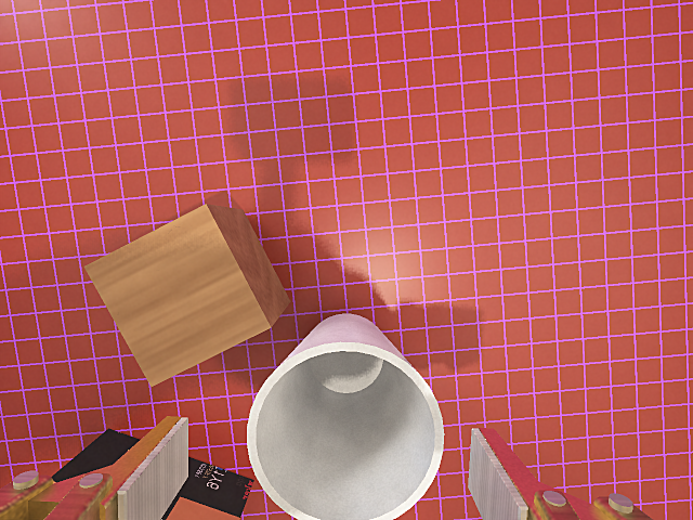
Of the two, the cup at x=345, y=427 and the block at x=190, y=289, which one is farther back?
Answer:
The cup
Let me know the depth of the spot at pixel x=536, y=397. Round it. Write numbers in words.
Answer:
Twenty-two centimetres
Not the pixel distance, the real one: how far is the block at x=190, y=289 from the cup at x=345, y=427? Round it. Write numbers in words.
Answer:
Nine centimetres
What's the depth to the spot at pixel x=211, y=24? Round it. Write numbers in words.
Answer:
Twenty centimetres
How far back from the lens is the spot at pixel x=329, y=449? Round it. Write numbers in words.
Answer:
Seventeen centimetres
